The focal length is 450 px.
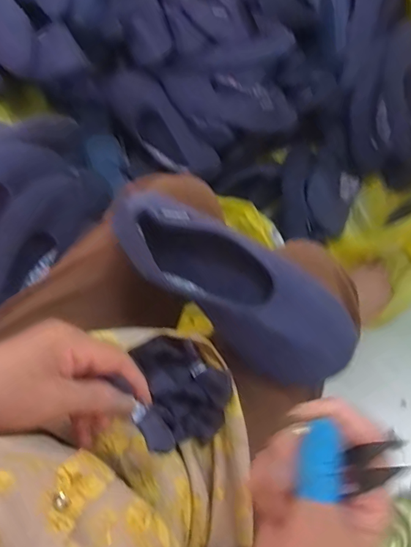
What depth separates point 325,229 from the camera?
3.030ft

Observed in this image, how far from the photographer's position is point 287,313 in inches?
15.78

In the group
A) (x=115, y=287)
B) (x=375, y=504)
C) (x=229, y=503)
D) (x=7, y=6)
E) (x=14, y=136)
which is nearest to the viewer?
(x=375, y=504)

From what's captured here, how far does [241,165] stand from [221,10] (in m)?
0.271

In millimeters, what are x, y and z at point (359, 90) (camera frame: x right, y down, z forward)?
(303, -359, 909)

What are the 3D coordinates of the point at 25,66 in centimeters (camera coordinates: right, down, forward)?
(-30.5, -34.9, 78.3)

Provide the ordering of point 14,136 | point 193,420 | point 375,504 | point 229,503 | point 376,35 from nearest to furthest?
1. point 375,504
2. point 229,503
3. point 193,420
4. point 14,136
5. point 376,35

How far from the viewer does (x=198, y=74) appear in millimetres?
871

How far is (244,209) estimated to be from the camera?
828mm

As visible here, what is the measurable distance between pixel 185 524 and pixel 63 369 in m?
0.155

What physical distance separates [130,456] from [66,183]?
0.429 meters

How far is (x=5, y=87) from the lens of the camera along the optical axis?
33.04 inches

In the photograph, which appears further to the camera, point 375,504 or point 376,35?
point 376,35

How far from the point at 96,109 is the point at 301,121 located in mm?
420

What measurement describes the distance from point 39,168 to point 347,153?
641mm

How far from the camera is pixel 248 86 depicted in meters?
0.864

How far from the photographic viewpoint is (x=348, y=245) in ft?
2.952

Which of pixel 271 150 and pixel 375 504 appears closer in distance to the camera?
pixel 375 504

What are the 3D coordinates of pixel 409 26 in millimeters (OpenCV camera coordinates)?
(385, -465, 878)

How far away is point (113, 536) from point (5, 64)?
79.6cm

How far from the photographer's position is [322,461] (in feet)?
0.767

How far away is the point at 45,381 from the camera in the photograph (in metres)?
0.292

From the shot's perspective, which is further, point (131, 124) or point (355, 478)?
point (131, 124)
